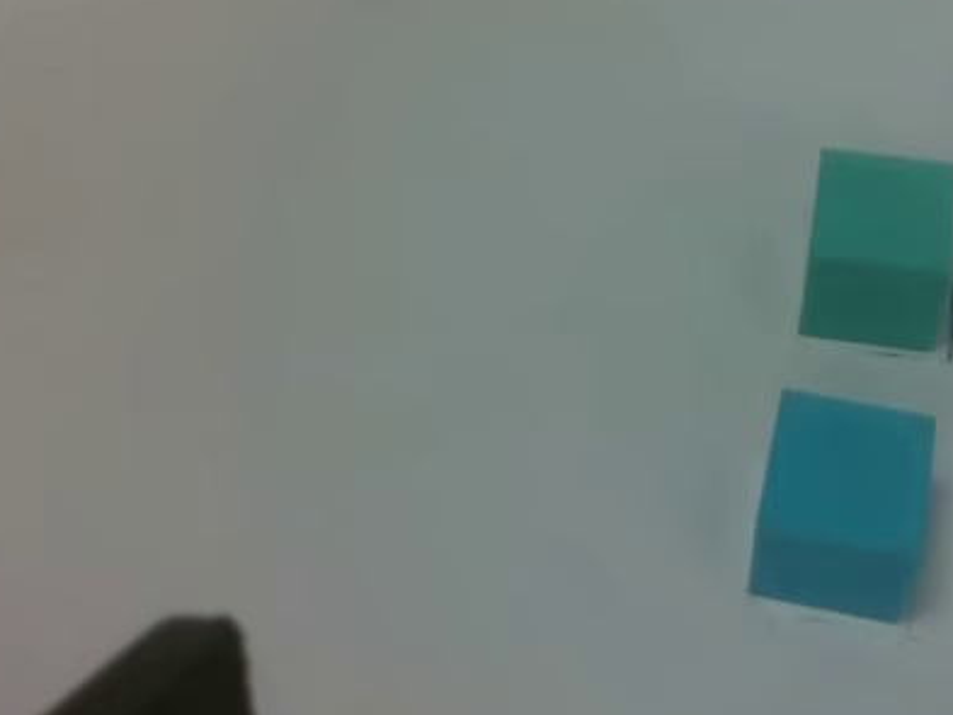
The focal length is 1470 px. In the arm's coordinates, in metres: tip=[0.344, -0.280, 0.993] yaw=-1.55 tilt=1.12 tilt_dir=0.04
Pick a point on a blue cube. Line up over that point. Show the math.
Blue cube: pixel (847, 500)
Going straight down, the gripper lands: below the image
Error right in the image: about 0.045 m
Error up in the image: about 0.142 m
Image right, in the arm's axes = (cos(yaw), sin(yaw)) = (cos(-1.55), sin(-1.55)) = (0.021, -1.000)
Image up, in the arm's axes = (-sin(yaw), cos(yaw)) = (1.000, 0.021)
Move = error right * image right + error up * image up = 0.045 * (0.021, -1.000) + 0.142 * (1.000, 0.021) = (0.143, -0.042) m
New position = tip + move = (0.344, -0.280) + (0.143, -0.042) = (0.487, -0.322) m
Distance to move = sqrt(0.143^2 + (-0.042)^2) = 0.149 m
Lined up before moving (within 0.02 m)? 0.149 >= 0.02, so no
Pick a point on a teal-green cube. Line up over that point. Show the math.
Teal-green cube: pixel (881, 250)
Going straight down, the gripper lands: below the image
Error right in the image: about 0.062 m
Error up in the image: about 0.222 m
Image right, in the arm's axes = (cos(yaw), sin(yaw)) = (cos(-1.55), sin(-1.55)) = (0.021, -1.000)
Image up, in the arm's axes = (-sin(yaw), cos(yaw)) = (1.000, 0.021)
Move = error right * image right + error up * image up = 0.062 * (0.021, -1.000) + 0.222 * (1.000, 0.021) = (0.223, -0.057) m
New position = tip + move = (0.344, -0.280) + (0.223, -0.057) = (0.567, -0.337) m
Distance to move = sqrt(0.223^2 + (-0.057)^2) = 0.230 m
Lined up before moving (within 0.02 m)? 0.230 >= 0.02, so no
